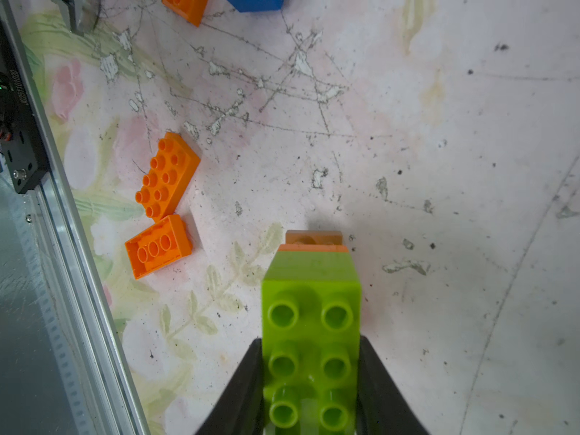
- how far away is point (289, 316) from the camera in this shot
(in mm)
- 77 mm
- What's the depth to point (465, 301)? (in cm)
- 11.5 cm
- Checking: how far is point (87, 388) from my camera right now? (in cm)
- 30.5 cm
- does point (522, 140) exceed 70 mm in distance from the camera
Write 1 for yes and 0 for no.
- 1
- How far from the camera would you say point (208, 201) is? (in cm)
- 19.0 cm
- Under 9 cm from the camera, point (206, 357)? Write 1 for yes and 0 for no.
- 0
